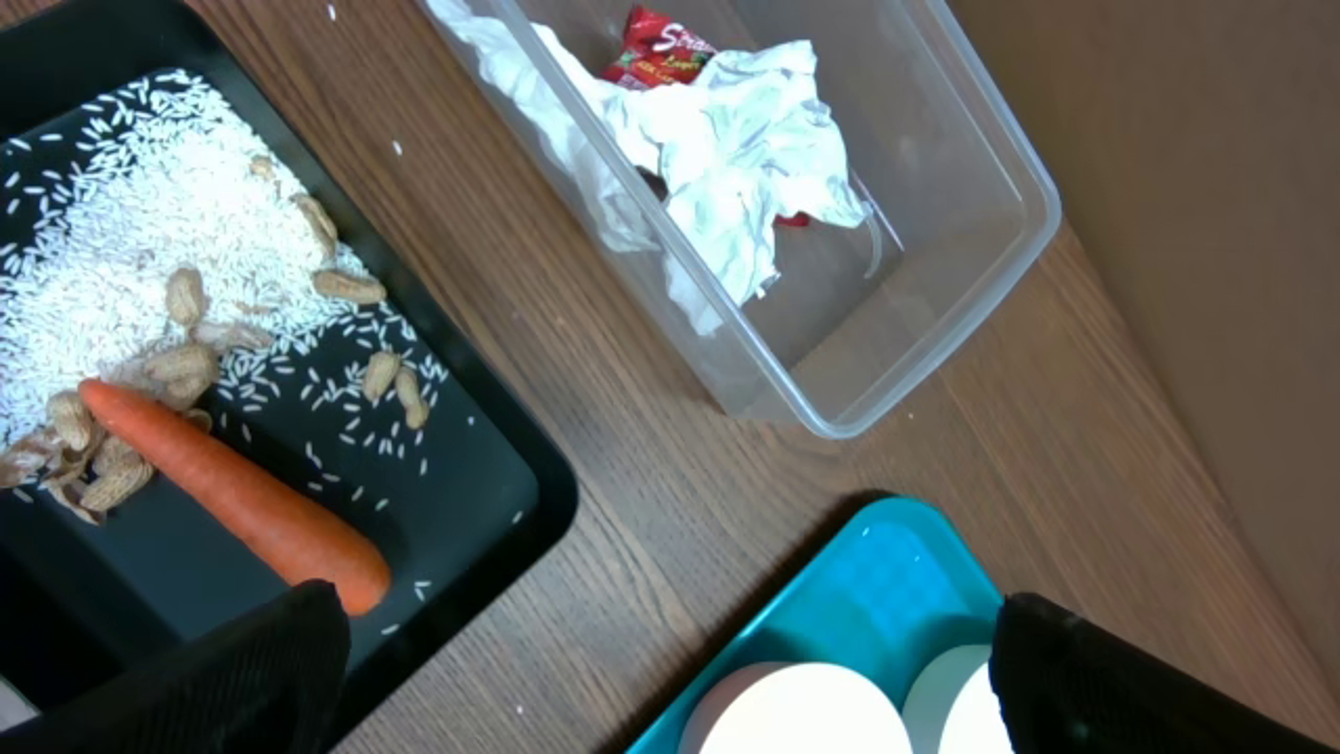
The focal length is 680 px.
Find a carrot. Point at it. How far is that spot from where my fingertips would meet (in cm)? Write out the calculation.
Where the fingertips would meet: at (666, 620), depth ≈ 9.5 cm
Carrot: at (308, 545), depth ≈ 26.4 cm
Forward = object depth - fingertip depth = 26.4 - 9.5 = 16.9 cm
Right of the fingertips ≈ -14.2 cm
Down from the fingertips ≈ 3.1 cm
Straight-line distance = √(forward² + right² + down²) = √(16.9² + (-14.2)² + 3.1²) = 22.3 cm
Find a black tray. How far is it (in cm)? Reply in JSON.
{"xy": [118, 589], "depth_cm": 26.3}
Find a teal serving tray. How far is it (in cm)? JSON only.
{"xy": [890, 600], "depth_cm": 39.4}
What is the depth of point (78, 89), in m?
0.271
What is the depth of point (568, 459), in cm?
31.3
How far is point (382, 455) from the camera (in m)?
0.302
